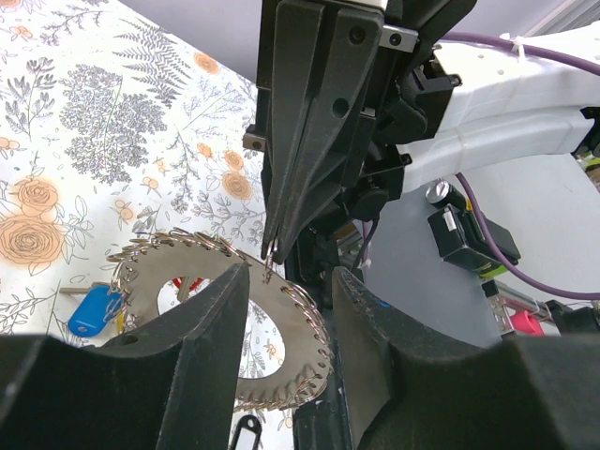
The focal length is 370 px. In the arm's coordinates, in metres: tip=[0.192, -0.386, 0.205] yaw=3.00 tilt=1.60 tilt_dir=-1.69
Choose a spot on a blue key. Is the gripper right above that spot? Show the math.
Blue key: pixel (98, 307)
Spot straight below the gripper: (137, 392)
Error right in the picture ~ -0.047 m
Error up in the picture ~ 0.046 m
Picture right, in the arm's axes = (cos(yaw), sin(yaw)) = (cos(3.00), sin(3.00)) = (-0.990, 0.141)
Picture up, in the arm's axes = (-sin(yaw), cos(yaw)) = (-0.141, -0.990)
Move = error right * picture right + error up * picture up = -0.047 * (-0.990, 0.141) + 0.046 * (-0.141, -0.990) = (0.040, -0.052) m
Target = tip + move = (0.192, -0.386) + (0.040, -0.052) = (0.232, -0.438) m
Distance to move = sqrt(0.040**2 + (-0.052)**2) = 0.066 m
Lined up (within 0.02 m)? 0.066 >= 0.02, so no
